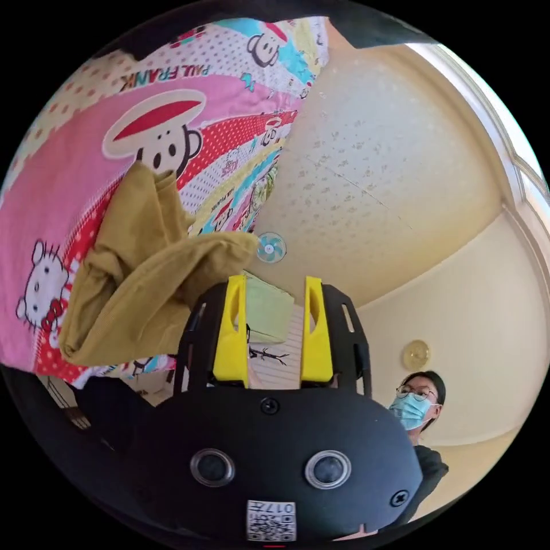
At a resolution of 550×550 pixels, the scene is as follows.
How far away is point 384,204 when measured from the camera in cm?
133.3

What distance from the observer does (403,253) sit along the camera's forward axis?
1.747m

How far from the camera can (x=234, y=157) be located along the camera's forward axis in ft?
1.465

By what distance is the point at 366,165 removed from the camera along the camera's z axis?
1095 millimetres

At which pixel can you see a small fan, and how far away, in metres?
(270, 248), 1.805 metres

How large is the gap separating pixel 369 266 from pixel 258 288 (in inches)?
72.11

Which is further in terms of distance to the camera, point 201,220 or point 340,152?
point 340,152

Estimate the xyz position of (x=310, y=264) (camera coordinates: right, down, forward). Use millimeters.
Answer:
(462, -226, 2295)

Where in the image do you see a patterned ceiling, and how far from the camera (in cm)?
(389, 172), 106.4 cm

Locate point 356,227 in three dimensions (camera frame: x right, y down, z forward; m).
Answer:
(0.877, -0.589, 1.642)

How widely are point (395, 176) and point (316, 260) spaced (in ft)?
4.697

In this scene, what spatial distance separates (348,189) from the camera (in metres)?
1.324

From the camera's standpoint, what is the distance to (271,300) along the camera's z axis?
2876mm

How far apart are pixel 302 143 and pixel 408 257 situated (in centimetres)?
193.9

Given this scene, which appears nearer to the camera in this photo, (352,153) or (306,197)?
(352,153)

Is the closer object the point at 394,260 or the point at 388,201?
the point at 388,201

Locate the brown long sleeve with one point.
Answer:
(143,275)

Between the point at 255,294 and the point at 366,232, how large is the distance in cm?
195.7

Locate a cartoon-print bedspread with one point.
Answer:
(69, 189)

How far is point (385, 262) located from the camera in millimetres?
1939

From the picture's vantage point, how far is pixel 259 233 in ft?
6.609

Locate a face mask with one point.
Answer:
[415, 407]
